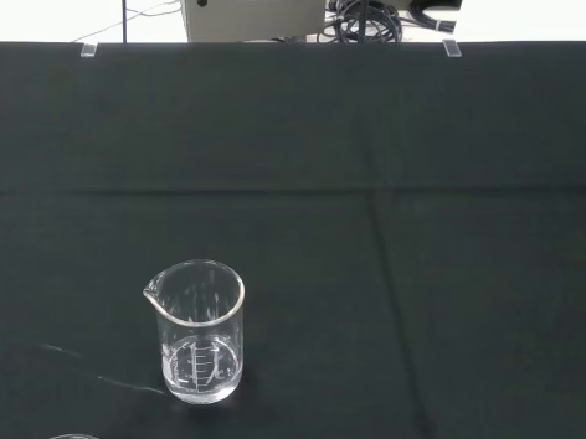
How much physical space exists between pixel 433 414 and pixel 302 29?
1794 millimetres

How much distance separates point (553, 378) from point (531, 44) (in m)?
0.61

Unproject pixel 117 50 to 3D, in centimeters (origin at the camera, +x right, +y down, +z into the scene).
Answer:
(-24.0, -23.2, 103.5)

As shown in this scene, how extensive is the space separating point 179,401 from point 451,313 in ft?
0.84

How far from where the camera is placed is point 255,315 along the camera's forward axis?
0.67 m

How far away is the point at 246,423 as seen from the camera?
58.9 centimetres

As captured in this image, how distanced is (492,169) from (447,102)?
0.14 meters

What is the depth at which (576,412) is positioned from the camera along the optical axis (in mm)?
612

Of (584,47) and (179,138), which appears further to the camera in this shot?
(584,47)

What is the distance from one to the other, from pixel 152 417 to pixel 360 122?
47.2cm

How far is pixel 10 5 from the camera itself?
2.54 metres

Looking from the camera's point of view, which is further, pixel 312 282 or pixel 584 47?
pixel 584 47

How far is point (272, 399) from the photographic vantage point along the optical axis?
60.6 cm

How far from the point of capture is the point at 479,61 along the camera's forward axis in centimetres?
105.0

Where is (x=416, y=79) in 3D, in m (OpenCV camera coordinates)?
(0.162, -0.184, 1.005)

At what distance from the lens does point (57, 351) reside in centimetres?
63.4

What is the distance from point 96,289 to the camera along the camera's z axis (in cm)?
68.9

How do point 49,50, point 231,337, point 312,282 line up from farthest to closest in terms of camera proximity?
point 49,50 > point 312,282 > point 231,337

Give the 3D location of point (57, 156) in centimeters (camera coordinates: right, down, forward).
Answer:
(-26.3, -7.0, 84.2)

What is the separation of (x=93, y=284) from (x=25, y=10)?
2102 mm

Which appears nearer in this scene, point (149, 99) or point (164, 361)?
point (164, 361)

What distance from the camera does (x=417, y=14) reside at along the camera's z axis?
2.76m

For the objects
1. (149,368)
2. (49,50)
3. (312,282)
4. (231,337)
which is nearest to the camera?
(231,337)
